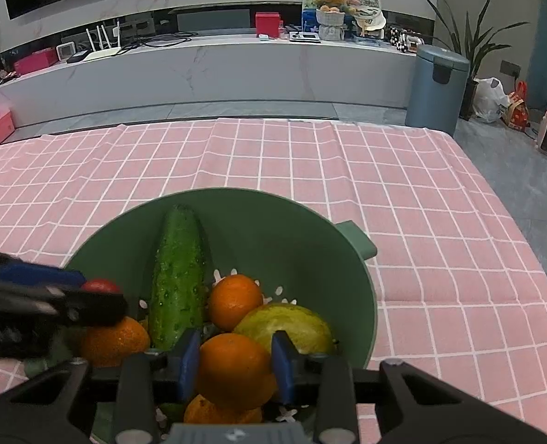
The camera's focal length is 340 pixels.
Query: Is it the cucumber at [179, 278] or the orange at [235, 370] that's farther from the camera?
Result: The cucumber.
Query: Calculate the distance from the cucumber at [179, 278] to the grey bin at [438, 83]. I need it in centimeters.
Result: ~139.1 cm.
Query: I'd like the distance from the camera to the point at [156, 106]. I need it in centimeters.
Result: ~164.2 cm.
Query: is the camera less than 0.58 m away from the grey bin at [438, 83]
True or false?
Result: False.
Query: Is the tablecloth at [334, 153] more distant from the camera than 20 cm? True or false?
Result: True.
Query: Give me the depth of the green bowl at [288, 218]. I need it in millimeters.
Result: ~247 mm.
